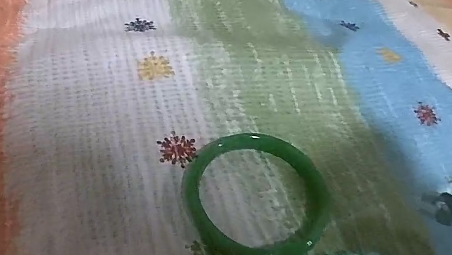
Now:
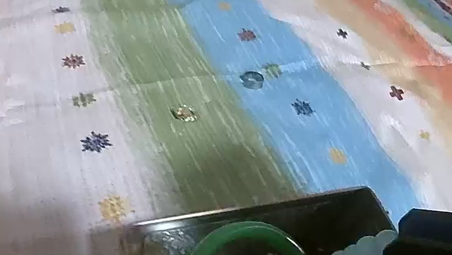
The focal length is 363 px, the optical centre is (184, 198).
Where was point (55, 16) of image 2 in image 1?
[132, 38]
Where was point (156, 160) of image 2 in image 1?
out of view
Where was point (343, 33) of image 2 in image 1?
out of view
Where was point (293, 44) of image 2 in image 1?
out of view
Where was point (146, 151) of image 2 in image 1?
out of view
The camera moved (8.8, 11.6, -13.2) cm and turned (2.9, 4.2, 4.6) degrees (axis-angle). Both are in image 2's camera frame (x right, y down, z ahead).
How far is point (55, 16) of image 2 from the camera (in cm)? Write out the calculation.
In image 1: (132, 38)
Lens distortion: too large to triangulate
Estimated depth ≈ 36.1 cm
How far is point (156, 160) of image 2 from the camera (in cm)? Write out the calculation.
In image 1: out of view, so can't triangulate
Estimated depth ≈ 26.2 cm
